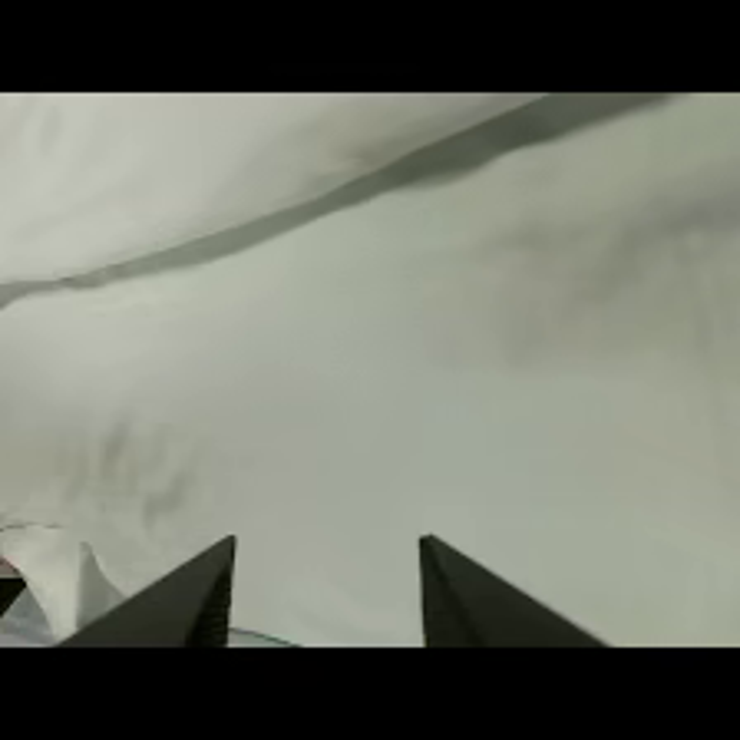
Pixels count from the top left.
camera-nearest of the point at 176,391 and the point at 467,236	the point at 467,236
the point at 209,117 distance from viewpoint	12.0 inches
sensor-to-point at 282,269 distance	11.8 inches
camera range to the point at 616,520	8.8 inches
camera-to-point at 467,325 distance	9.6 inches
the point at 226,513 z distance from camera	15.1 inches
